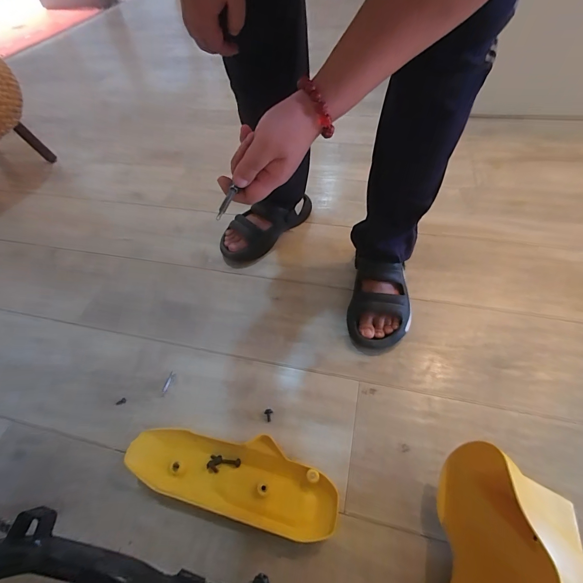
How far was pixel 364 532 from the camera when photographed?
434mm

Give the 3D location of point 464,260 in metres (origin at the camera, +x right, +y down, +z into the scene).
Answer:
(0.374, -0.067, 0.689)

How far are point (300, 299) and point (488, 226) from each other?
486 millimetres

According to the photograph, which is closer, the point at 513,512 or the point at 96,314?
the point at 513,512

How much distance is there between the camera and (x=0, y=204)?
98.0 cm

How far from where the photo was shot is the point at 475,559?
38.6 centimetres

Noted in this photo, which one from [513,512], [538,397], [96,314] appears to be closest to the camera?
[513,512]

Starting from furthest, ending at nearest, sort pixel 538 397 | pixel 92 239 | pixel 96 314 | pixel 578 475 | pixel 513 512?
pixel 92 239 → pixel 96 314 → pixel 538 397 → pixel 578 475 → pixel 513 512

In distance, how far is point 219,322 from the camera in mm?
659

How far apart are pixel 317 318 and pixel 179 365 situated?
0.921ft

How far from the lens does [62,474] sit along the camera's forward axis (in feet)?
1.624

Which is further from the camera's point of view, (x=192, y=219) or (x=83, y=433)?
(x=192, y=219)

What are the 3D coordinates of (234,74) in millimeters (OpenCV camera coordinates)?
(-94, -355, 522)

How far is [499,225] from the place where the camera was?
0.753 meters

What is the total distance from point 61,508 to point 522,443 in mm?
694

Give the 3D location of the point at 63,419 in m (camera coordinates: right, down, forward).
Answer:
(-0.394, 0.221, 0.549)

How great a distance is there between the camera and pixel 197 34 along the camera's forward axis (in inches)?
16.26

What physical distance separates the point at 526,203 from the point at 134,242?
3.258 ft

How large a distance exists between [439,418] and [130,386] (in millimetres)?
540

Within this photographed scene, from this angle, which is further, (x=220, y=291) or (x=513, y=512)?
(x=220, y=291)

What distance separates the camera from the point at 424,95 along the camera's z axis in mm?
461

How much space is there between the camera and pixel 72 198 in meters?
0.991

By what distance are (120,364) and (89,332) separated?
0.115 meters
